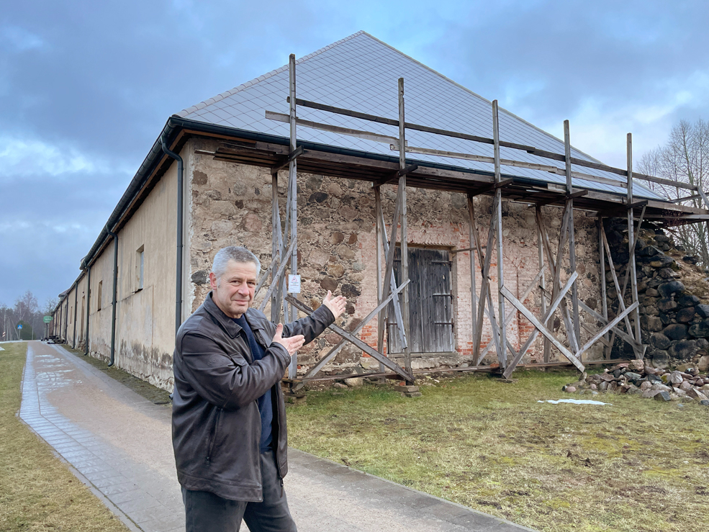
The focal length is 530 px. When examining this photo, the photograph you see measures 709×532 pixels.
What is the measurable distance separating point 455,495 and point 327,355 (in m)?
3.73

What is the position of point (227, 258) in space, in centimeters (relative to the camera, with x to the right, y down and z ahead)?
(-48, -3, 200)

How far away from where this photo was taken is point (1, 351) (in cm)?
2163

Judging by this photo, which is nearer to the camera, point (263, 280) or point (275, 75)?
point (263, 280)

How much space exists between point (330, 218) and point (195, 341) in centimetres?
640

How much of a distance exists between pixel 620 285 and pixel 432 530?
9.53 metres

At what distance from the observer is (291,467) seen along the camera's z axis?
402 centimetres

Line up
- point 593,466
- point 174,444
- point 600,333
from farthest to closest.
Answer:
point 600,333 > point 593,466 > point 174,444

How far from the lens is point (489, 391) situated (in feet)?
25.3

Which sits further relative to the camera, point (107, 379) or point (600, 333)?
point (107, 379)

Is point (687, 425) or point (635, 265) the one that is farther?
point (635, 265)

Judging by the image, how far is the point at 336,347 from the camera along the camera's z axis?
22.9ft

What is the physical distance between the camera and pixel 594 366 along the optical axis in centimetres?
1025

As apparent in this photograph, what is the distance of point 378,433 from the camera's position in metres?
5.19

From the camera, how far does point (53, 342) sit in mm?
33885

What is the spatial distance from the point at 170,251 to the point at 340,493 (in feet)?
19.2

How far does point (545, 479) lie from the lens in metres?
3.63

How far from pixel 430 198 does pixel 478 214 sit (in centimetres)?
107

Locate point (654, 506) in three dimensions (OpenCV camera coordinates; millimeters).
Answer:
(1777, 1423, 3115)

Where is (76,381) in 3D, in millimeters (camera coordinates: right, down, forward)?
(-5509, 2283, 10440)

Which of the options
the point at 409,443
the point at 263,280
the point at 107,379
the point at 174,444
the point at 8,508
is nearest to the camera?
the point at 174,444

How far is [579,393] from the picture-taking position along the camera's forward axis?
25.4 ft

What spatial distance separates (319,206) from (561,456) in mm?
5025
